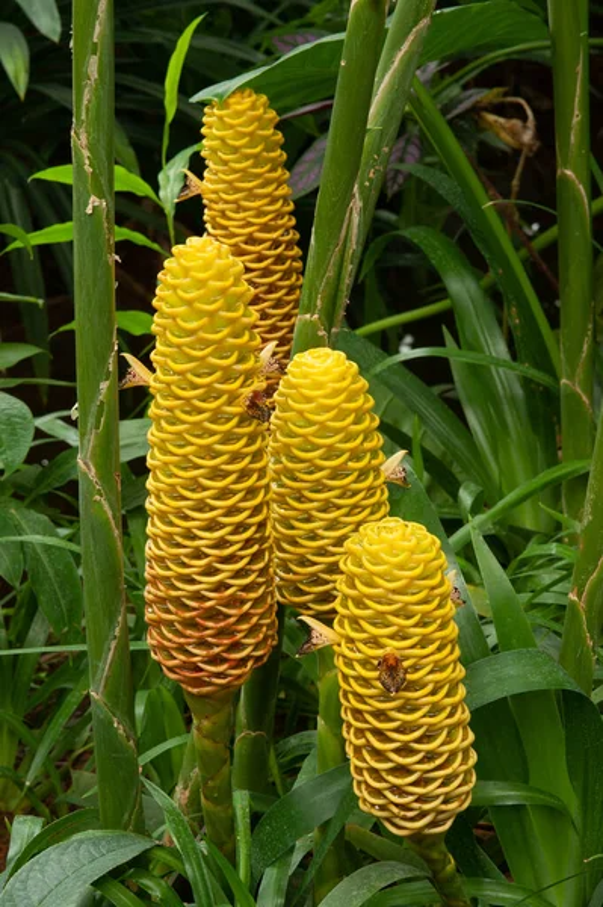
Q1. For my lab report, what is the width of the green stem near (327,762)?
A1. 1.6 centimetres.

Q2. wondering how long the tall yellow cone near (209,478) is
A2. 22.8 centimetres.

Q3. Tell me the distance between the green stem near (327,762) and the tall yellow cone near (209,478).
A3. 19.7 centimetres.

